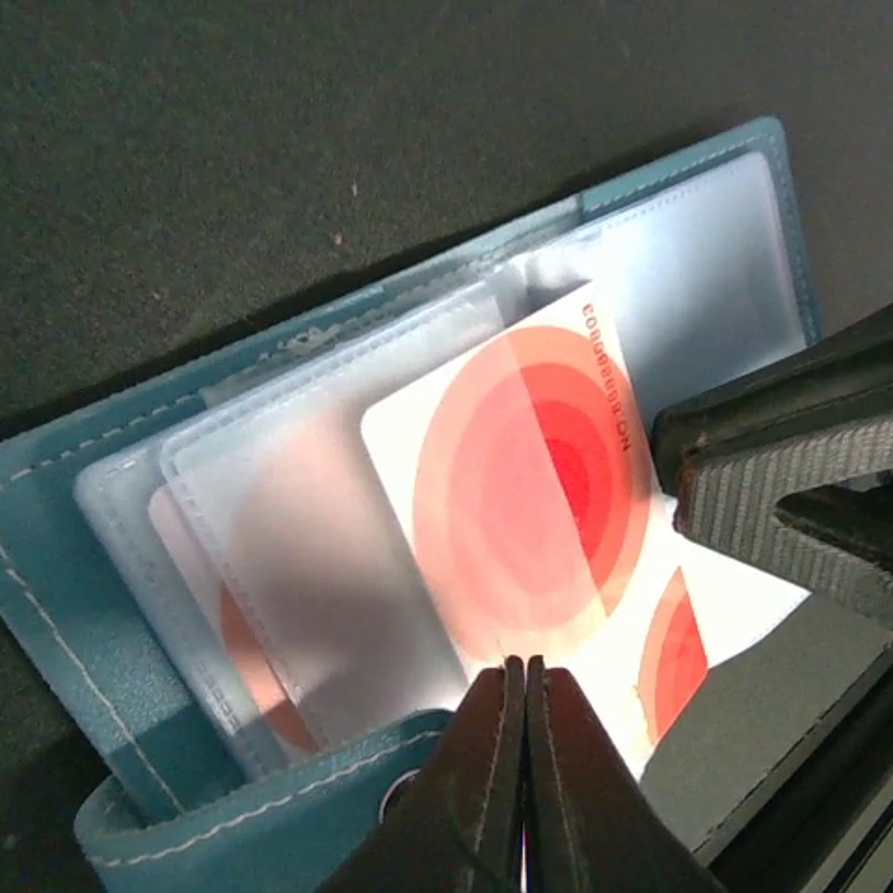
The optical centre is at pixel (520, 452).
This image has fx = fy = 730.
> What translation, in mm, carries the fingertip point onto the red-marked card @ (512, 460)? Express it along the camera axes: x right, y down, z forward.
(-2, -32, 15)
